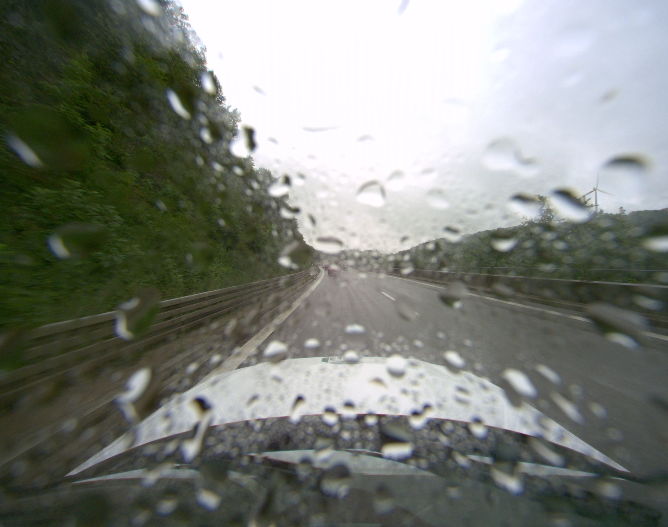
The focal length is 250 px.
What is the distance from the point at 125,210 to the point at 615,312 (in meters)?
14.7

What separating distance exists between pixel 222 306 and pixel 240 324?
1.00 m

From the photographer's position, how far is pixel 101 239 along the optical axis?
5.78 metres

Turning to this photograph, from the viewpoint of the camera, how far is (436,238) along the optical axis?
145 feet

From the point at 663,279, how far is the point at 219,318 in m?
19.1

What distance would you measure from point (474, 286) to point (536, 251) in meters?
13.2

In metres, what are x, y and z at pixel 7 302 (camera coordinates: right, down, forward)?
(-4.90, 0.59, 3.70)

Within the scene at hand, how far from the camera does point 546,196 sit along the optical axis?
21068 mm

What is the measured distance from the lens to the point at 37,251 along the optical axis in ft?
17.0

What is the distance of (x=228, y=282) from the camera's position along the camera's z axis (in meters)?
7.67

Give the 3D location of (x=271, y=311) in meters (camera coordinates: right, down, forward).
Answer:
(-2.21, 1.62, 8.23)

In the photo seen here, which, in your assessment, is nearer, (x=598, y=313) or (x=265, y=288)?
(x=598, y=313)

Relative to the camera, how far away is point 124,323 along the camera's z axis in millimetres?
3597

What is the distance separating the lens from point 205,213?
46.5 ft

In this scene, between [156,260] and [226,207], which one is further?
[226,207]

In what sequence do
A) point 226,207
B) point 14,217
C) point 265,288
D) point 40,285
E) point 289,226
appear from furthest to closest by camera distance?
point 289,226
point 226,207
point 265,288
point 14,217
point 40,285

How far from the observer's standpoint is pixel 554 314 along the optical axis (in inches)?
281

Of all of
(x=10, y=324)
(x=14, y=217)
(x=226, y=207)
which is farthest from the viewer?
(x=226, y=207)

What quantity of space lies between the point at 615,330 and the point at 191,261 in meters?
12.2

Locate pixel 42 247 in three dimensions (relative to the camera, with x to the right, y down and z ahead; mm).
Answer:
(-6465, -306, 5452)

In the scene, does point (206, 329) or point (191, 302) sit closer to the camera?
point (191, 302)

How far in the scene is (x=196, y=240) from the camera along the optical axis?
10067 mm

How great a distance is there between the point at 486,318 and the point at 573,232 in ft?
64.1
